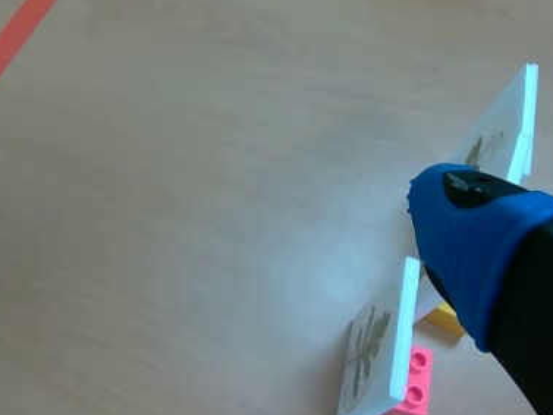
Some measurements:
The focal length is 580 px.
Prompt: Estimate how far the spot at pixel (424, 229) lies from the spot at pixel (140, 49) in the physical scene.
Response: 31.8 cm

Prompt: Estimate how far the spot at pixel (486, 147) lies from the spot at pixel (298, 332) in the physical scene.
Response: 13.4 cm

Prompt: Estimate how far the spot at pixel (78, 301) lies from the spot at pixel (310, 19) in the physical scene.
Response: 25.1 cm

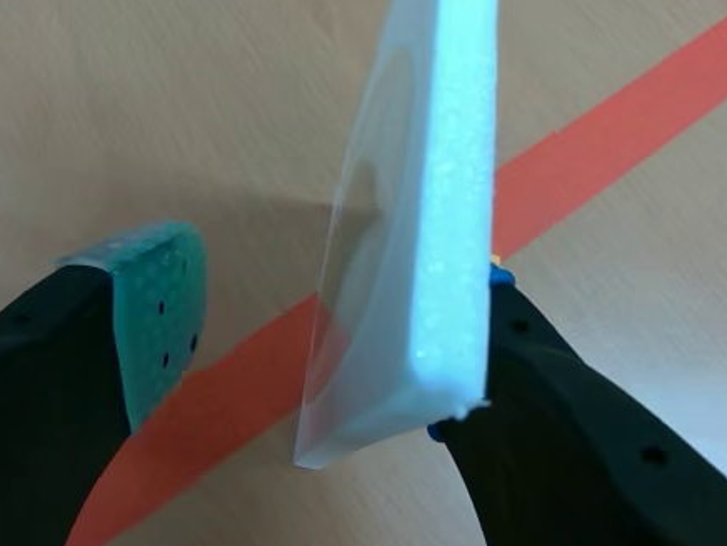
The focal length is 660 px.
Prompt: Estimate how far the spot at pixel (696, 421) lies from the spot at pixel (0, 286) in the physical scene.
Response: 17.4 cm

Prompt: Estimate how far the spot at pixel (611, 334) lies from the spot at pixel (576, 4) in the physical scene.
Response: 10.4 cm

Prompt: Estimate how far the spot at pixel (4, 259) lies from the spot at pixel (139, 506) in the physical scene.
Response: 6.9 cm

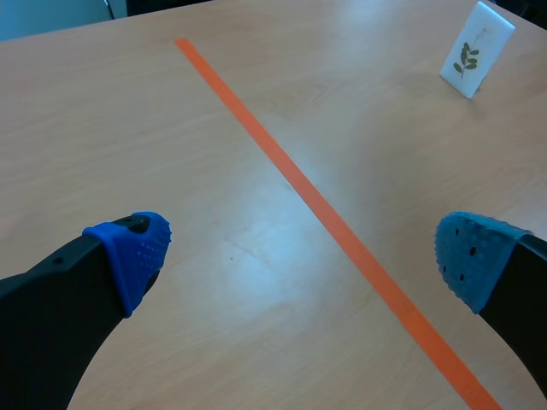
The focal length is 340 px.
Prompt: Estimate how far the spot at pixel (379, 268) lies from the spot at pixel (139, 87) in the physical scene.
Response: 33.8 cm

Prompt: Estimate how far the spot at pixel (444, 203) lies from the spot at pixel (465, 187) in the physical scene.
Response: 3.6 cm

Prompt: Estimate how far the spot at pixel (189, 306) lies from the spot at pixel (303, 161) in the physical scene.
Response: 18.2 cm

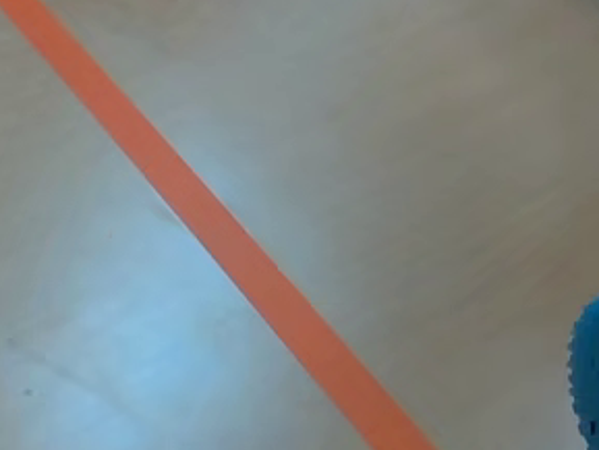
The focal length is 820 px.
Prompt: Estimate how far the spot at pixel (318, 363) lies from the spot at pixel (409, 283) in the physical scene.
Response: 5.4 cm

Prompt: Estimate how far the spot at pixel (231, 131) lies from the spot at pixel (401, 179) in the physical scene.
Response: 7.6 cm

Prompt: Estimate how far the spot at pixel (432, 339) lies from the spot at pixel (475, 324) in the physical scene.
Response: 2.0 cm

